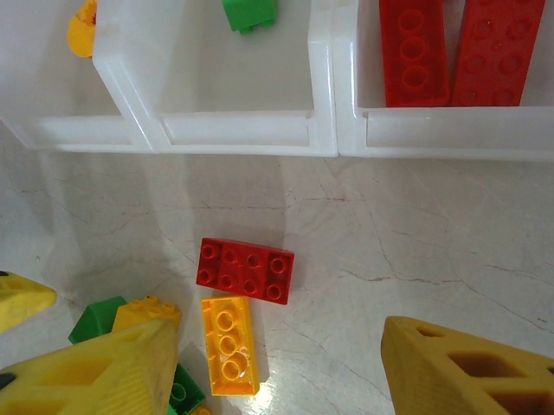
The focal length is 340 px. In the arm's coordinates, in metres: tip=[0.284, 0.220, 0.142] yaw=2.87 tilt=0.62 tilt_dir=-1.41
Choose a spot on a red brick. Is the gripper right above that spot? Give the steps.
Red brick: at (244, 271)
Spot straight below the gripper: (336, 282)
Offset right in the picture ≈ -0.055 m
Offset up in the picture ≈ 0.008 m
Picture right, in the arm's axes = (cos(yaw), sin(yaw)) = (cos(2.87), sin(2.87)) = (-0.963, 0.268)
Picture up, in the arm's axes = (-sin(yaw), cos(yaw)) = (-0.268, -0.963)
Move = offset right * picture right + offset up * picture up = -0.055 * (-0.963, 0.268) + 0.008 * (-0.268, -0.963) = (0.051, -0.022) m
Goal = tip + move = (0.284, 0.220) + (0.051, -0.022) = (0.335, 0.198) m
Length of the move = sqrt(0.051^2 + (-0.022)^2) = 0.056 m
Lined up (within 0.02 m)? 0.056 >= 0.02, so no
